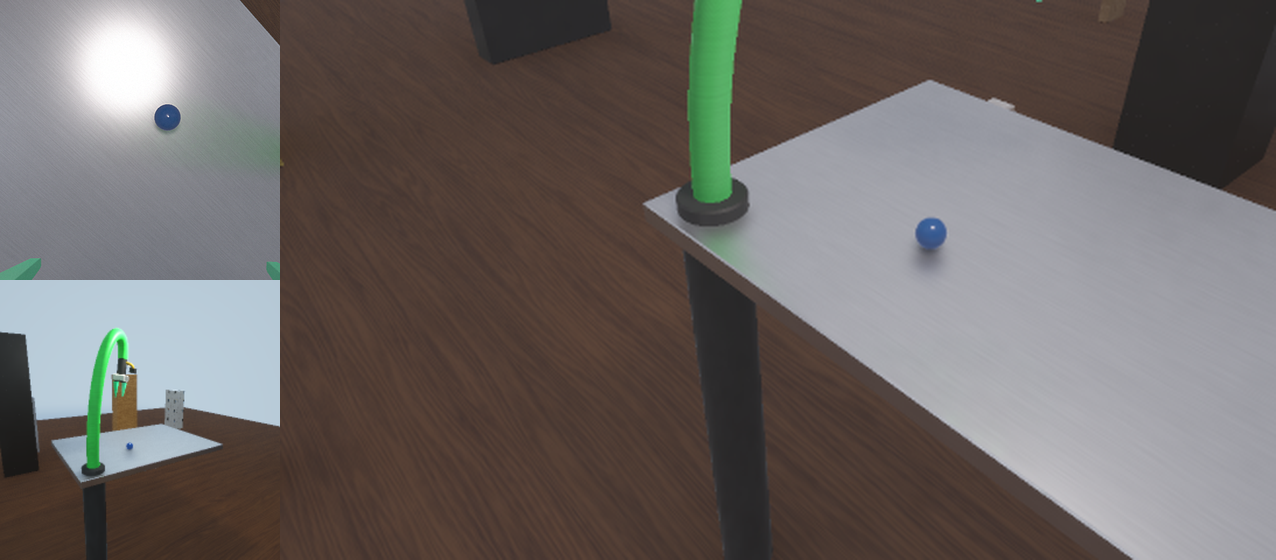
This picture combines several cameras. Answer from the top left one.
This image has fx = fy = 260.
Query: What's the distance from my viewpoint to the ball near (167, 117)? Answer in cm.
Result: About 33.5 centimetres.
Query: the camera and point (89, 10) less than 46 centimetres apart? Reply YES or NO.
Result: YES
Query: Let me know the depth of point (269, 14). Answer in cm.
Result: That's 108.0 centimetres.
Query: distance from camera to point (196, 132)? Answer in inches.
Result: That's 14.7 inches.
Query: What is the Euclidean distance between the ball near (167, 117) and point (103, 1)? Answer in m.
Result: 0.178 metres
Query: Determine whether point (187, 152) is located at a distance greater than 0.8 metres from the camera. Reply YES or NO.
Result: NO
